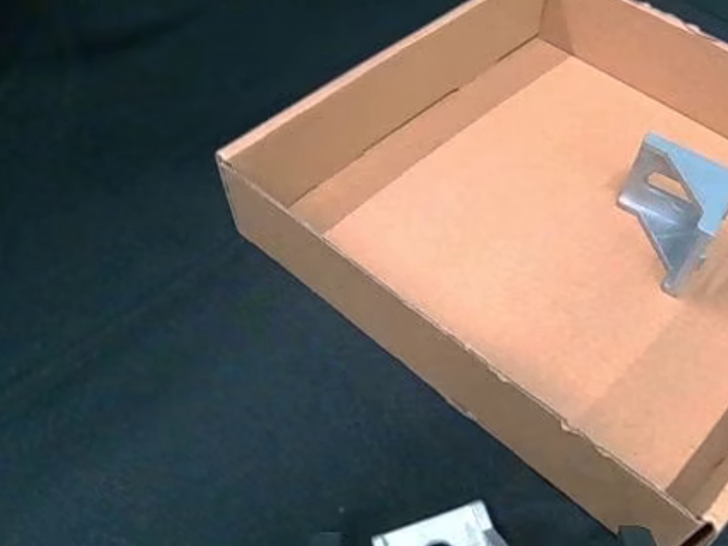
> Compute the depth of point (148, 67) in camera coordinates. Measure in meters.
0.343
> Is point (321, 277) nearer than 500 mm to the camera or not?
yes
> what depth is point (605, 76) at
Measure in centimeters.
33.6
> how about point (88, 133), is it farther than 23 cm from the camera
yes
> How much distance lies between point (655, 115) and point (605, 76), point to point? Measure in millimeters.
35
